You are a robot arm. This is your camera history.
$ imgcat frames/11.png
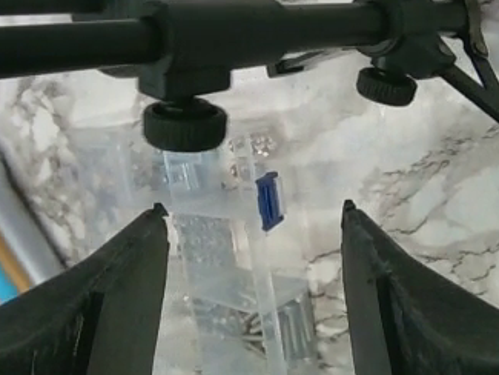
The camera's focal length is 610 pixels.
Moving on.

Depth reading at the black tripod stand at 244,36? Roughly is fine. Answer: around 149 millimetres
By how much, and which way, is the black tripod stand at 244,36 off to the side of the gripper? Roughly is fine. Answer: left 2 millimetres
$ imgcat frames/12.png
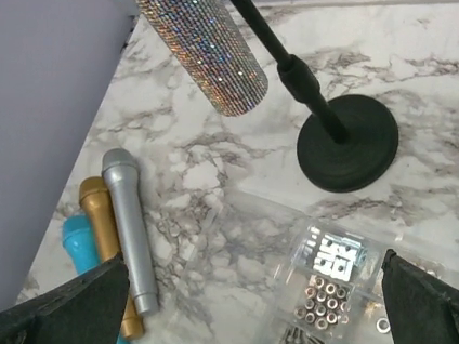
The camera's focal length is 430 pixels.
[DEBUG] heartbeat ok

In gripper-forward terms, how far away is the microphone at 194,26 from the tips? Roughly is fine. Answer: around 138 millimetres
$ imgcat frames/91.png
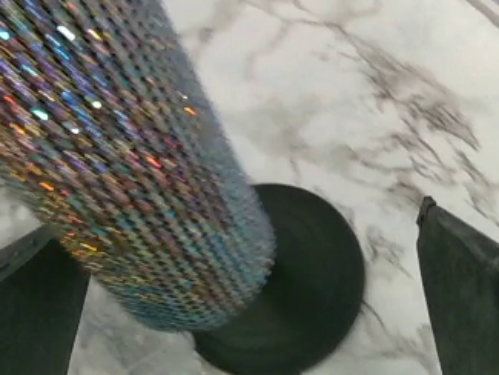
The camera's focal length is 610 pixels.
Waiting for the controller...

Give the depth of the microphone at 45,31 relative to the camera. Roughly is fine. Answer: around 85 millimetres
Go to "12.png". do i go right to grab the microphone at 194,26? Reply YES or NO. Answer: NO
